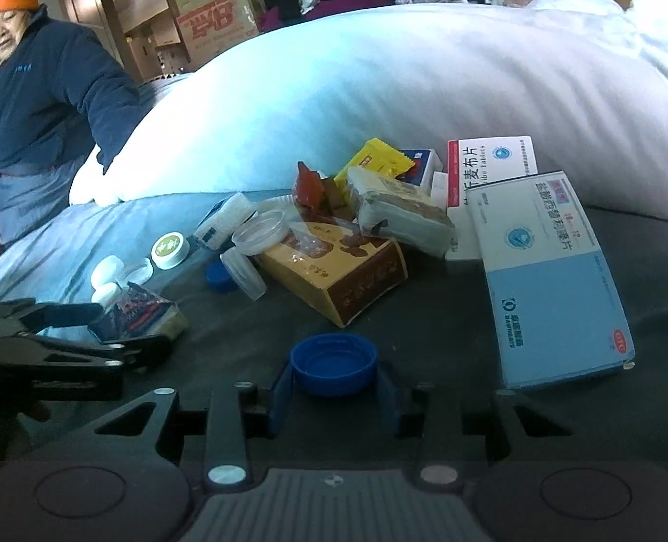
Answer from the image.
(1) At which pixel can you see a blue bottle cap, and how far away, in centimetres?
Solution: x=334, y=365, 14.3 cm
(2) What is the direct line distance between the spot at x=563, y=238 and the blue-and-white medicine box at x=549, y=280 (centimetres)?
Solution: 2.5 cm
